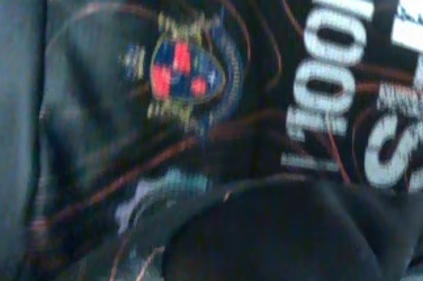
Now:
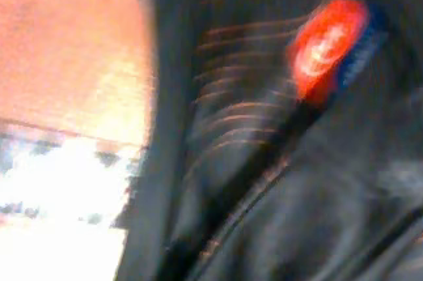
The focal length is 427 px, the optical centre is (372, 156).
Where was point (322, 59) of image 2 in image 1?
out of view
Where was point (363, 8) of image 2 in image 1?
out of view
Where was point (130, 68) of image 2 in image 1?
out of view
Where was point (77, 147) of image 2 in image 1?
out of view
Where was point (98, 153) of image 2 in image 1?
out of view
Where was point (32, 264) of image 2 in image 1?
out of view
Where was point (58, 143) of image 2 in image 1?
out of view
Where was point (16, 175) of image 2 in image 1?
out of view
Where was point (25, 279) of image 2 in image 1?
out of view
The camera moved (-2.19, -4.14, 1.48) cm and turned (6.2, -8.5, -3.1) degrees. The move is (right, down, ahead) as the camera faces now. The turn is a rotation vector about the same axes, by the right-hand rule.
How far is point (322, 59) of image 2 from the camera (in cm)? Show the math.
Same point in image 1: out of view, so can't triangulate
Estimated depth ≈ 16.5 cm
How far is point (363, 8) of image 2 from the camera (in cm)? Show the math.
Same point in image 1: out of view, so can't triangulate
Estimated depth ≈ 16.6 cm
